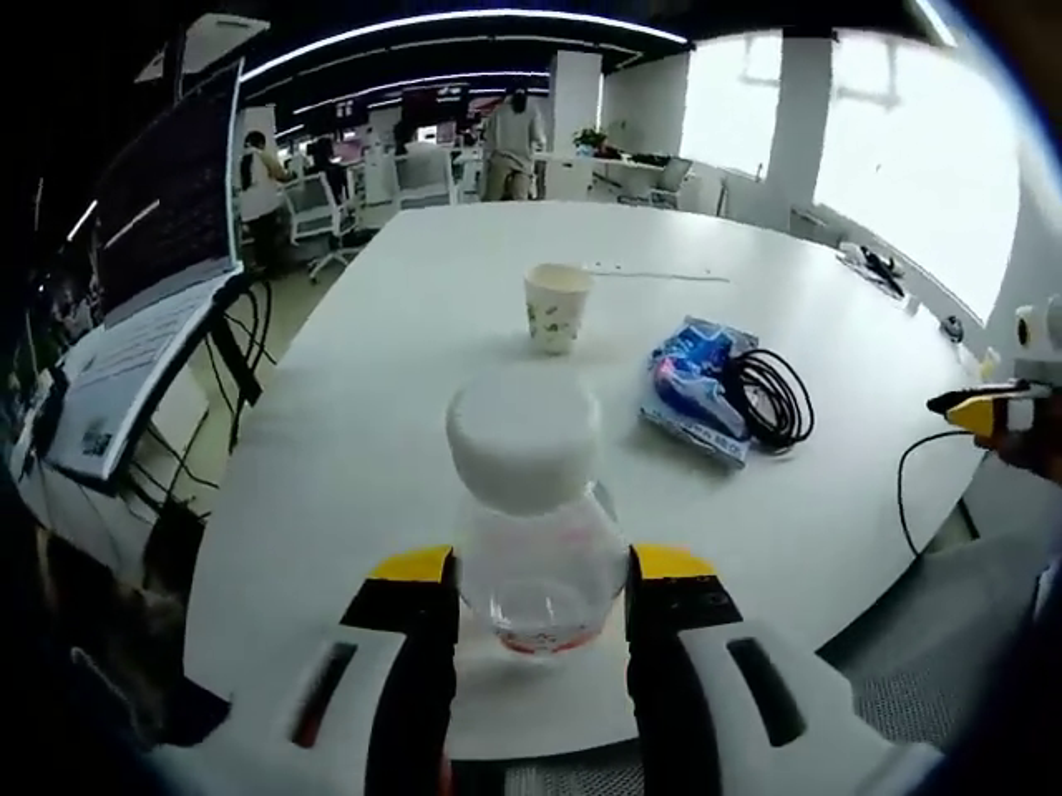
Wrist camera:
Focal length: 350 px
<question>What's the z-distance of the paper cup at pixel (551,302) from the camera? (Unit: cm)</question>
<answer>32.9 cm</answer>
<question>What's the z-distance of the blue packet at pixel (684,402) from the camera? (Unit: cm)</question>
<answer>29.9 cm</answer>
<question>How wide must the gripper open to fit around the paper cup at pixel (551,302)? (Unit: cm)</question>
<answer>5.7 cm</answer>
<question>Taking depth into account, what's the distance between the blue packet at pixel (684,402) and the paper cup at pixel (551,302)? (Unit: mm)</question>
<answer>156 mm</answer>
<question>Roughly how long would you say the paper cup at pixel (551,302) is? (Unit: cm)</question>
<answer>9.7 cm</answer>
